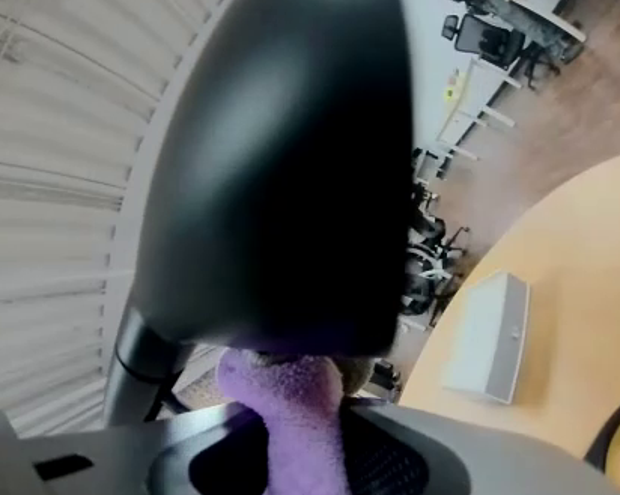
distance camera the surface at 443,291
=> 2.10 meters
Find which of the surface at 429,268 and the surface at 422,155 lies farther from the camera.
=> the surface at 422,155
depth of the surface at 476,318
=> 0.39 meters
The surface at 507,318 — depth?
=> 0.32 meters
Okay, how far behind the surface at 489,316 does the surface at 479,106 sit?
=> 2.48 meters
